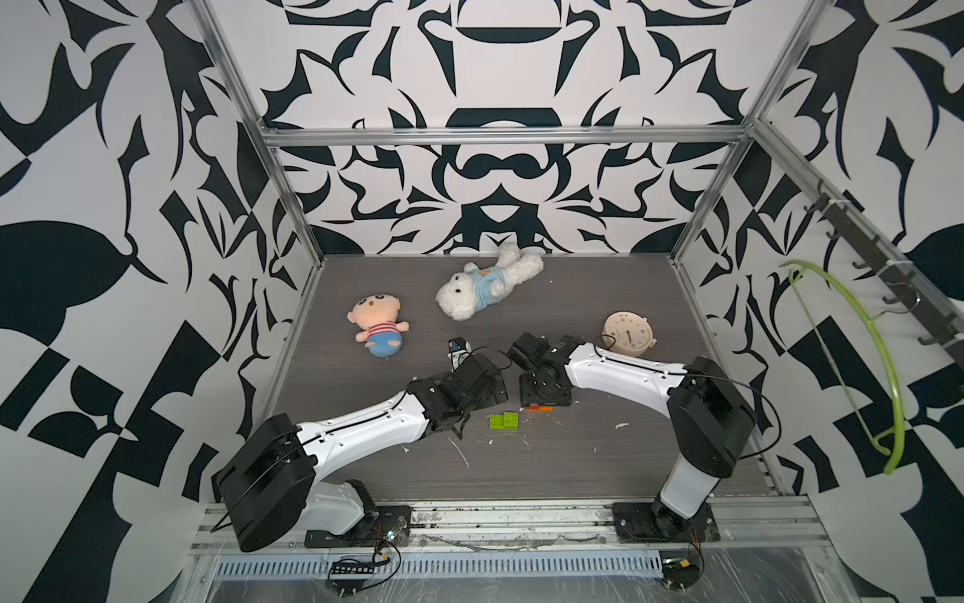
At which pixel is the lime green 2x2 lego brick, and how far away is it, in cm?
(509, 418), 86.8 cm
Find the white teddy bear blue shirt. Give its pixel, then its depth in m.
(466, 292), 1.024 m
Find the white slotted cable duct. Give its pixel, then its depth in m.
(307, 566), 0.712 m
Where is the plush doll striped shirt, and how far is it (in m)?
(379, 313), 0.990 m
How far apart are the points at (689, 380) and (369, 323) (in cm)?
74.7
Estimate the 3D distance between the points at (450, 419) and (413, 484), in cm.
31.0
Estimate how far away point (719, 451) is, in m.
0.462
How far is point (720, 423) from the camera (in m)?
0.470
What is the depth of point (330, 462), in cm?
44.5
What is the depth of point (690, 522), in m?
0.638
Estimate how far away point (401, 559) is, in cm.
69.1
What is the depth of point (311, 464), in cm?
42.6
